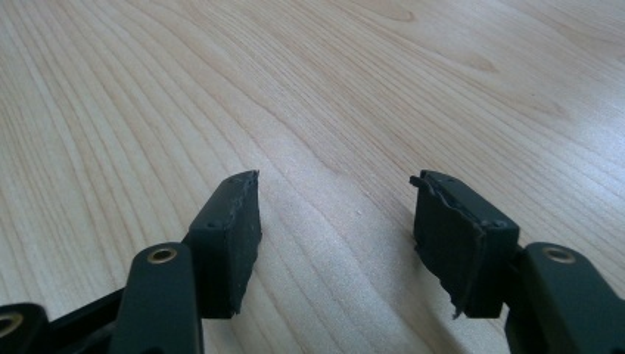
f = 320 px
Need the closer of the surface at (217, 21) and the surface at (528, 105) to the camera.

the surface at (528, 105)

If I drew a straight line from the surface at (25, 219) to the surface at (571, 174), how long would it be?

approx. 0.20 meters

I'd like to know the distance between the surface at (528, 105) and the surface at (588, 208).

approx. 0.05 meters

For the log: distance between the surface at (217, 21) and the surface at (383, 244)?

approx. 0.14 meters

How far back from the lens is the surface at (383, 244)?

approx. 0.11 meters

